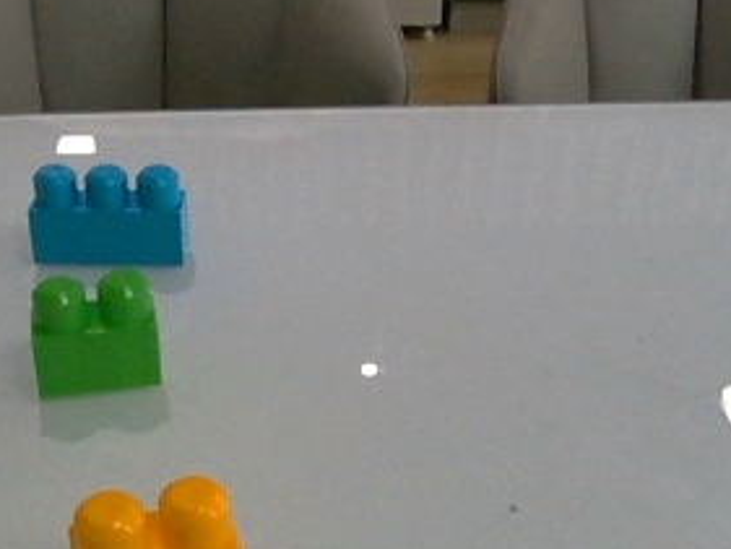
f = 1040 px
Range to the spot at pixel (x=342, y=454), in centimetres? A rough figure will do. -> roughly 50cm
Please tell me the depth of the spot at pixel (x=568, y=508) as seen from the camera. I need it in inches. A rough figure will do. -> roughly 19in
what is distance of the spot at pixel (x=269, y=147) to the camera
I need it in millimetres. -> roughly 816mm
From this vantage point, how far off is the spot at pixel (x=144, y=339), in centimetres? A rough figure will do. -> roughly 52cm
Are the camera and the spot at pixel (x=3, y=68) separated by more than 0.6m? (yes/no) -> yes
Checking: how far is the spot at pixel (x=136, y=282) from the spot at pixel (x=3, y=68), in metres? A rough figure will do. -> roughly 0.56m
